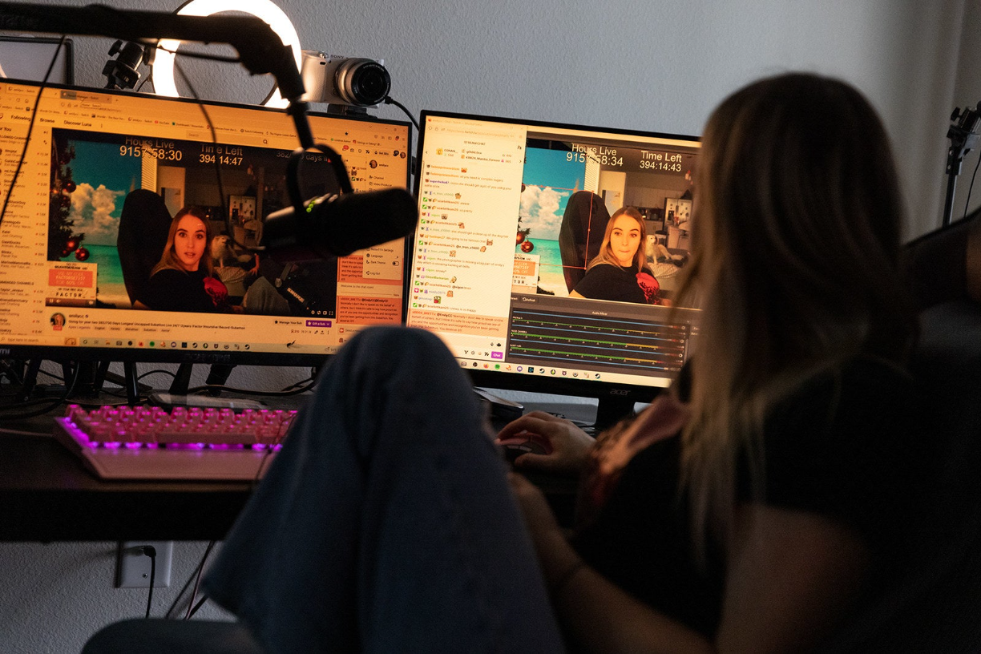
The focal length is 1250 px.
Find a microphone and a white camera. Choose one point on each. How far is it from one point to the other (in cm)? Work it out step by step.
Microphone: at (340, 225), depth ≈ 145.8 cm
White camera: at (344, 79), depth ≈ 197.9 cm
Offset in the image plane ≈ 27.9 cm
Depth offset = 197.9 - 145.8 = 52.1 cm
Distance = √(offset in the image plane² + depth offset²) = √(27.9² + 52.1²) = 59.1 cm
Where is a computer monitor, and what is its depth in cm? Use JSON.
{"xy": [547, 252], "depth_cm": 197.7}
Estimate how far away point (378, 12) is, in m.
2.313
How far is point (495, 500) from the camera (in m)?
1.240
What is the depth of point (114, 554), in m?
2.238
